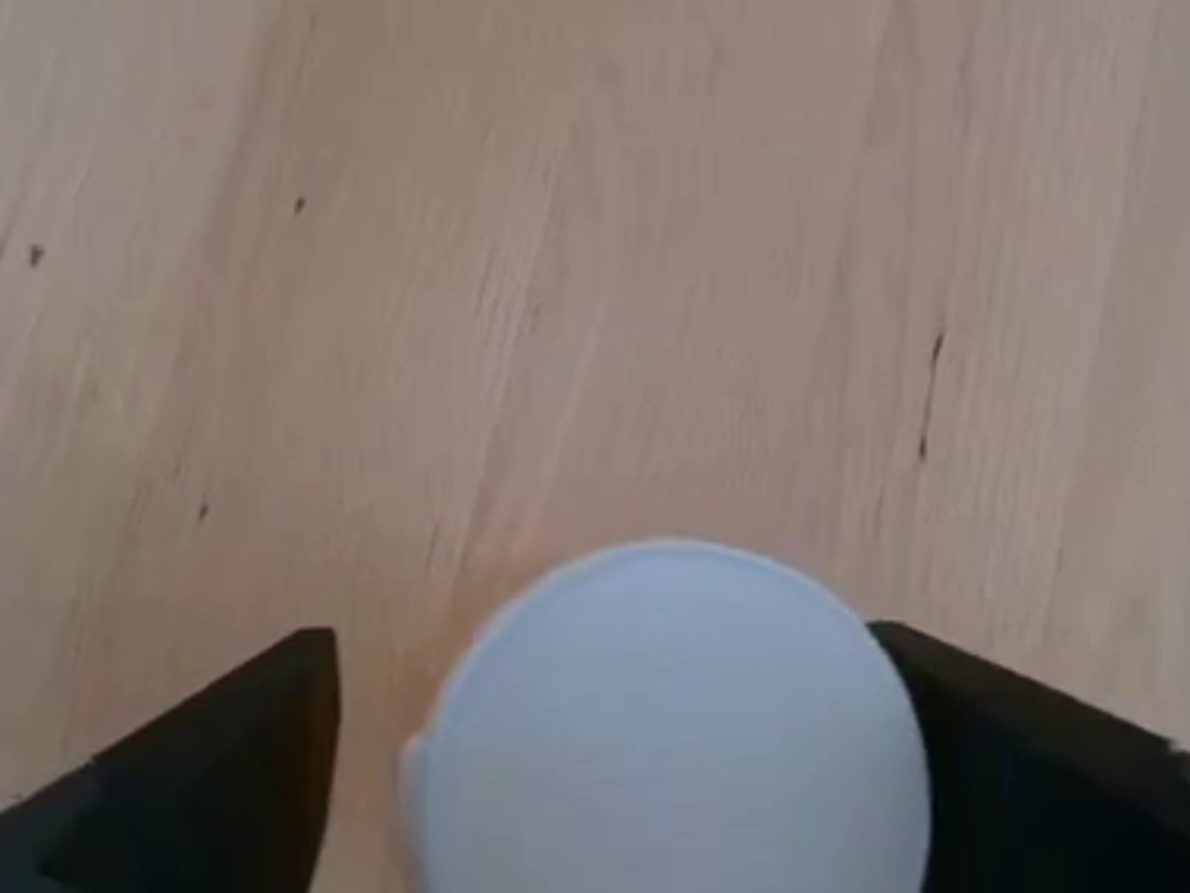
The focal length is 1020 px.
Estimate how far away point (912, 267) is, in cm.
16.3
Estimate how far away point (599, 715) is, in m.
0.08
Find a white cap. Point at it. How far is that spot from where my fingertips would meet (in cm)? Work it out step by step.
Where the fingertips would meet: pixel (621, 677), depth ≈ 10.9 cm
White cap: pixel (665, 766), depth ≈ 8.5 cm
Forward = object depth - fingertip depth = 8.5 - 10.9 = -2.4 cm
Right of the fingertips ≈ 0.1 cm
Down from the fingertips ≈ 0.3 cm
Distance = √(forward² + right² + down²) = √((-2.4)² + 0.1² + 0.3²) = 2.4 cm
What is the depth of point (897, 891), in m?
0.09
